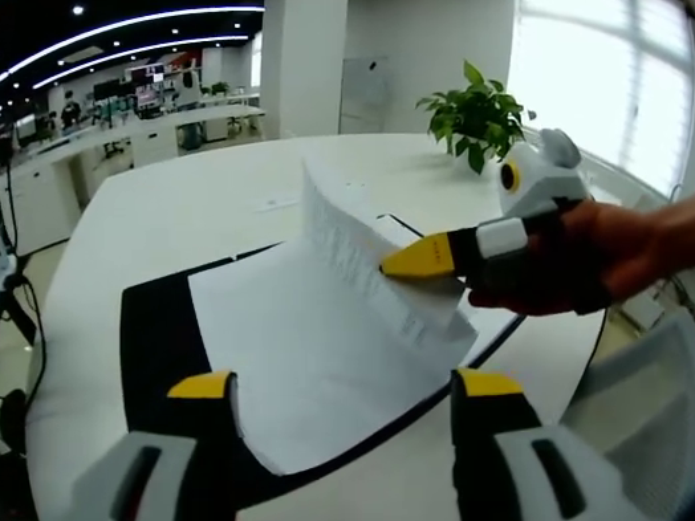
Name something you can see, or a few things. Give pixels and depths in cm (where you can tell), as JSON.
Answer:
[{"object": "potted plant", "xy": [482, 119], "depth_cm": 73.2}, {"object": "lifted page", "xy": [353, 248]}]

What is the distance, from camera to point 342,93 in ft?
10.908

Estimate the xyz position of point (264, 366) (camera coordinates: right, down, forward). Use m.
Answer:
(-0.081, 0.106, 0.254)

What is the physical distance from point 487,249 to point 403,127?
3164mm

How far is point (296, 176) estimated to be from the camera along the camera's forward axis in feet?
2.277

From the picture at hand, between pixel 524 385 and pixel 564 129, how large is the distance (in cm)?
242.7

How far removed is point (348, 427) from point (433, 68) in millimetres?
3077

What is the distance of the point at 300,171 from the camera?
72.5cm

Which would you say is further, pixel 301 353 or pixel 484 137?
pixel 484 137

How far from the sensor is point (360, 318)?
12.27 inches

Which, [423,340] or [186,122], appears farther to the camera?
[186,122]

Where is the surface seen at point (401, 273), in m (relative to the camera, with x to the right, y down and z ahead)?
(0.035, 0.009, 0.180)

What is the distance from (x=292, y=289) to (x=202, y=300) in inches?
4.68

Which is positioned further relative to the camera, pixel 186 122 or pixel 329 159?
pixel 186 122

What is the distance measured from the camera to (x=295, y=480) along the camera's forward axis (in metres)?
0.169

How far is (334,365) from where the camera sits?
261 millimetres

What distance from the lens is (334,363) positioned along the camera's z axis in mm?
262

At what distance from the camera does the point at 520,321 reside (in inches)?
12.80
